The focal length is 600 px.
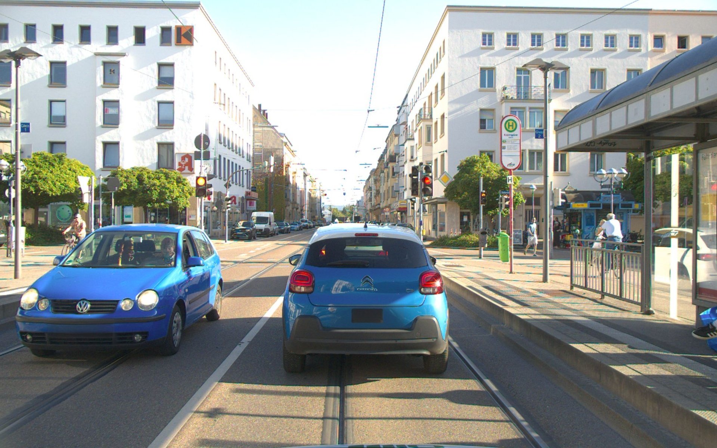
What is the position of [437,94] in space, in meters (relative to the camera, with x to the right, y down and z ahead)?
(6.80, -11.07, 55.75)

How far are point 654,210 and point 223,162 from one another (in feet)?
173

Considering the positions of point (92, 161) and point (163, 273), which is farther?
point (92, 161)

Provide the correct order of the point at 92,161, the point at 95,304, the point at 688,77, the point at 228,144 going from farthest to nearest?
the point at 228,144 → the point at 92,161 → the point at 95,304 → the point at 688,77

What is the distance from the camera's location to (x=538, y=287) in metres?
11.7

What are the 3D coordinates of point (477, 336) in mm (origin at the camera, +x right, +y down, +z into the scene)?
(1535, 1512, 8198)

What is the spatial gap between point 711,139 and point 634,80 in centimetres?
131

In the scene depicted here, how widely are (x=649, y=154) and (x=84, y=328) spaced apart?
25.0ft

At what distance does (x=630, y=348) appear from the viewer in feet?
19.0

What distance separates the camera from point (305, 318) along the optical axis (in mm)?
5761

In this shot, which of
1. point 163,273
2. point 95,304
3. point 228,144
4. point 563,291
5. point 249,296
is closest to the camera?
point 95,304

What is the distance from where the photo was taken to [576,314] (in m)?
7.96

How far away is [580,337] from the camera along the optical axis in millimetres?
6335

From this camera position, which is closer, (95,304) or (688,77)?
(688,77)

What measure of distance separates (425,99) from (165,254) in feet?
184

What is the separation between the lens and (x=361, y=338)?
18.7ft

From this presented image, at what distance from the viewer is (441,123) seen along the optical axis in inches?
2052

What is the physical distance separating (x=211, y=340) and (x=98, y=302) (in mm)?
1648

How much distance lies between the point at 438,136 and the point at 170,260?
155 feet

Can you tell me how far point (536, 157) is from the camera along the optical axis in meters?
48.2

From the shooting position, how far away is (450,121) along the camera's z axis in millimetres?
48605

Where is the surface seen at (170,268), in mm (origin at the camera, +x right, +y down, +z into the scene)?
(-2384, 568, 7430)
